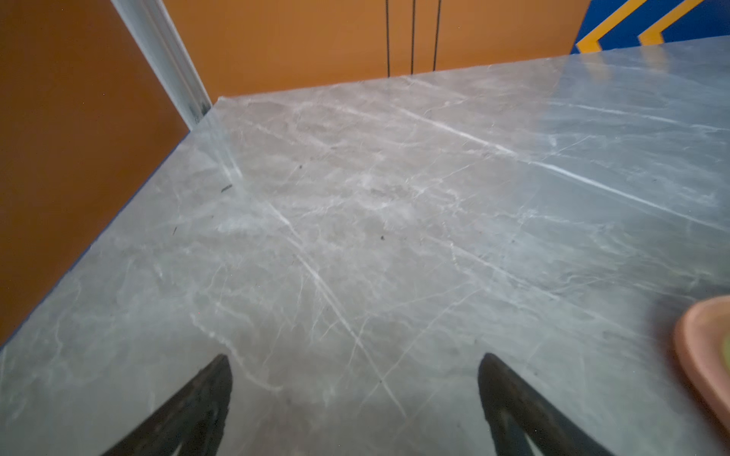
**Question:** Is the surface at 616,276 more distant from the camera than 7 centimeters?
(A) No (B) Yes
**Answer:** B

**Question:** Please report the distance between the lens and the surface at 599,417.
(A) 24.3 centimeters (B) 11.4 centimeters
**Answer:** B

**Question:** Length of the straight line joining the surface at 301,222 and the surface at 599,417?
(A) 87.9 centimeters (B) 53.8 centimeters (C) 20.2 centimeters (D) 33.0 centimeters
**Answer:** C

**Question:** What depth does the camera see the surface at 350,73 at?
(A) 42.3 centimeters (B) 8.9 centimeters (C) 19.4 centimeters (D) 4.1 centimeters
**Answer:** A

